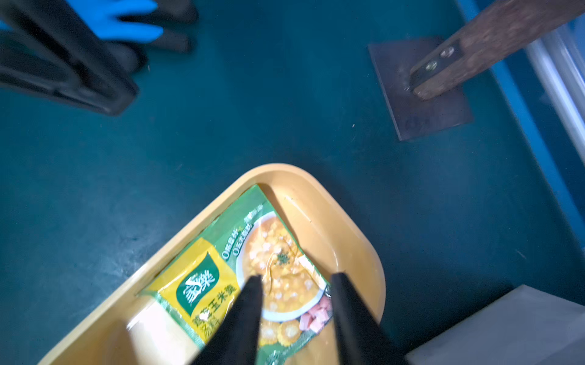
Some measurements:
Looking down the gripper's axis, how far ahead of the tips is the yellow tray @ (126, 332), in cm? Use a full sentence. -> Along where the gripper points, the separation between its tips and the yellow tray @ (126, 332) is 4.4 centimetres.
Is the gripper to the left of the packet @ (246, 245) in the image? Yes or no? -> No
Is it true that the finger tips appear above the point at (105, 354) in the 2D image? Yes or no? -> Yes.
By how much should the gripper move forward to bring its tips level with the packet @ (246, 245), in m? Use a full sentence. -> Ignoring sideways offset, the packet @ (246, 245) is ahead of the fingertips along the gripper's axis by 0.088 metres.
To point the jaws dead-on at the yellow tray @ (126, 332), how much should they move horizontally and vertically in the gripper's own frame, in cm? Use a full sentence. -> To center the yellow tray @ (126, 332) on the tool axis, the gripper moves 15.2 centimetres left and 11.7 centimetres down.
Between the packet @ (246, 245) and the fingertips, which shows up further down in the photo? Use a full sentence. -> In the photo, the fingertips appear further down.
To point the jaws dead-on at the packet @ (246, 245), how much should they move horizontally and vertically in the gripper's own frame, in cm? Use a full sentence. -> The sideways and vertical offset from the gripper's axis to the packet @ (246, 245) is 4.5 centimetres left and 5.9 centimetres down.
